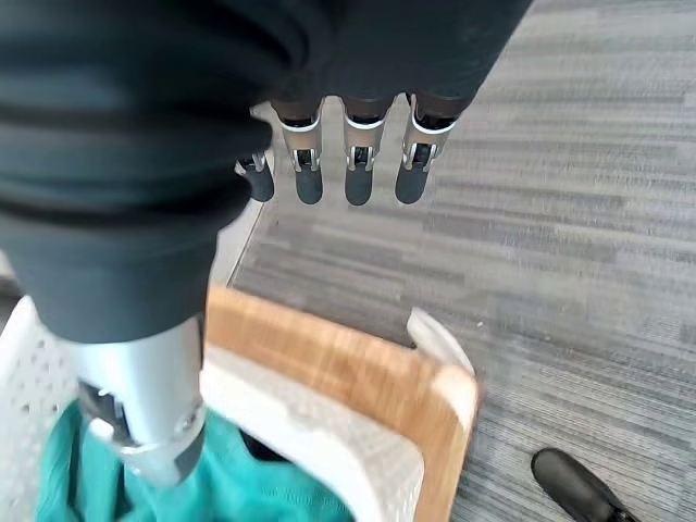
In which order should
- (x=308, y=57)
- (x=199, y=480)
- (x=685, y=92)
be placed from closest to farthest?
(x=308, y=57), (x=199, y=480), (x=685, y=92)

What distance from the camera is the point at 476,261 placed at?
0.63 metres

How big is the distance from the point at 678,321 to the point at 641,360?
0.08m

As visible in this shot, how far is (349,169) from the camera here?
178 mm

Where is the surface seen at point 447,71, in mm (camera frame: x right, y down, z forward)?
(26, -47, 79)

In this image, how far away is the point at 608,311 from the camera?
20.72 inches

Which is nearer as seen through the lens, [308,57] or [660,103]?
[308,57]

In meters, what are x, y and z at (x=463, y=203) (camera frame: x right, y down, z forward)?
(0.257, -0.143, 0.668)

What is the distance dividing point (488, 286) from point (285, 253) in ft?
1.53

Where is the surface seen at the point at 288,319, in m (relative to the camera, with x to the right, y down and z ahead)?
(-0.035, 0.034, 0.281)

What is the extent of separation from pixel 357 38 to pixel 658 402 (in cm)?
64.9

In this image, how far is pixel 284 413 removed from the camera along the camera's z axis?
0.15 metres

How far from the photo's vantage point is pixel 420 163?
147mm

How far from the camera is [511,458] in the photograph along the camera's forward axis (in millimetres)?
531

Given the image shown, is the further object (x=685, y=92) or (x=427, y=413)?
(x=685, y=92)

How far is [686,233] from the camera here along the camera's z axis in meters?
0.51

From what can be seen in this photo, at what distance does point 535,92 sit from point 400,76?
764 mm

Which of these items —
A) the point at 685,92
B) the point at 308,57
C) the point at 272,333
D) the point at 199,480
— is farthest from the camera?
the point at 685,92

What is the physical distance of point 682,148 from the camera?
0.54m

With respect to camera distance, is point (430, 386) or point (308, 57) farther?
point (430, 386)

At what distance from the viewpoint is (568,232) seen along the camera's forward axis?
0.58 m

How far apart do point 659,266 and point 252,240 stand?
0.77 meters
